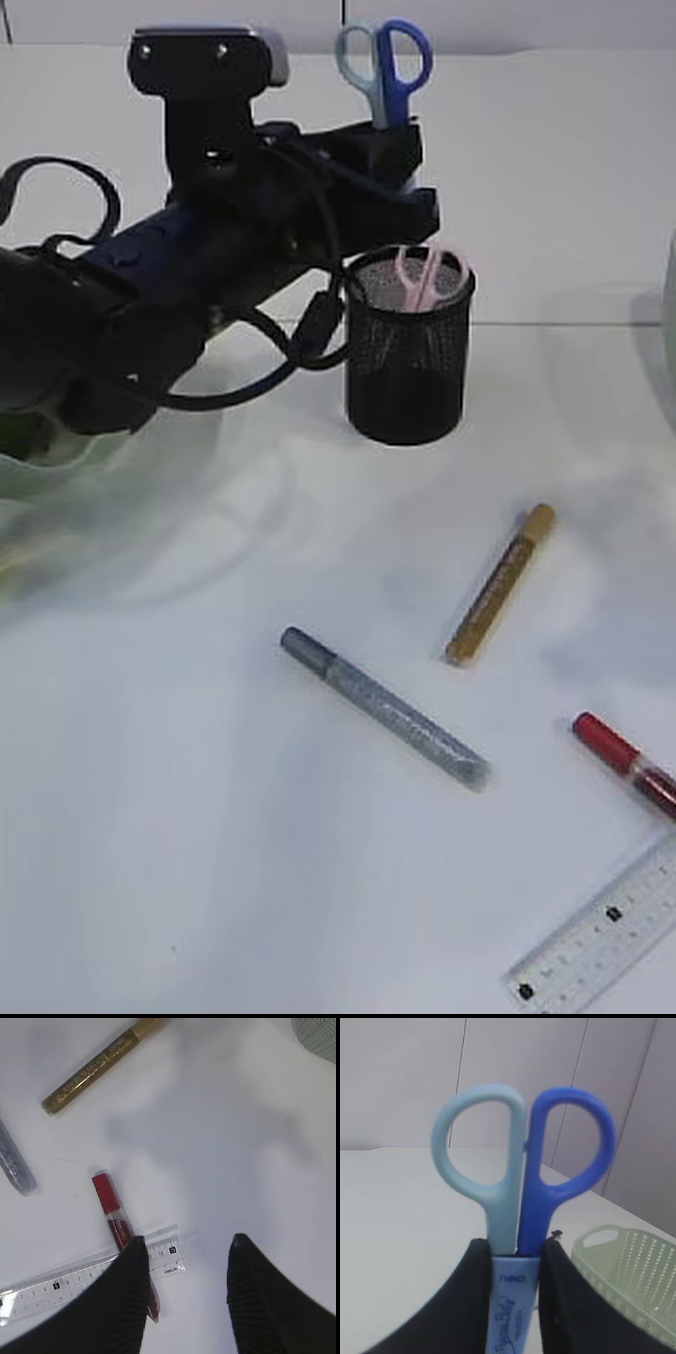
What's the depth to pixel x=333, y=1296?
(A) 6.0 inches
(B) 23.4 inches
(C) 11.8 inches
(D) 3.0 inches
(C) 11.8 inches
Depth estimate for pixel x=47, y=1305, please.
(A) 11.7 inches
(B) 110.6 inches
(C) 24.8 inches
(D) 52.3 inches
(A) 11.7 inches
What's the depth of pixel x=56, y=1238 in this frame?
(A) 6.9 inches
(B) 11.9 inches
(B) 11.9 inches
